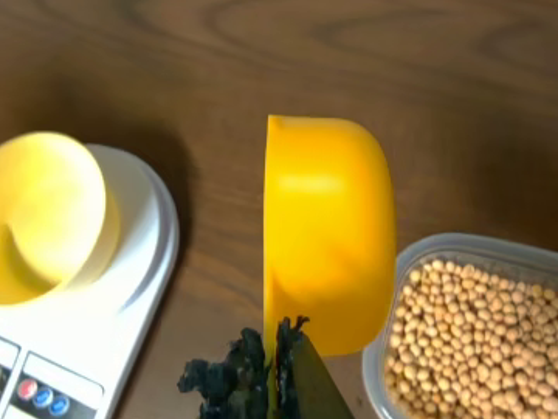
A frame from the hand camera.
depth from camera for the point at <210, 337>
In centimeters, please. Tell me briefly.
The point at <210, 337> is at a depth of 35.9 centimeters.

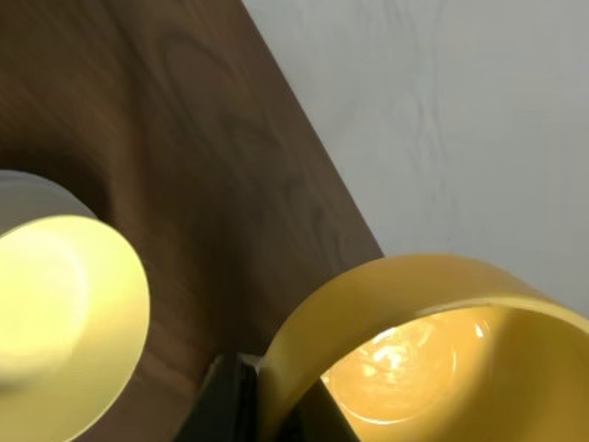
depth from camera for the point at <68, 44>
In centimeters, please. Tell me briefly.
The point at <68, 44> is at a depth of 30.1 centimeters.

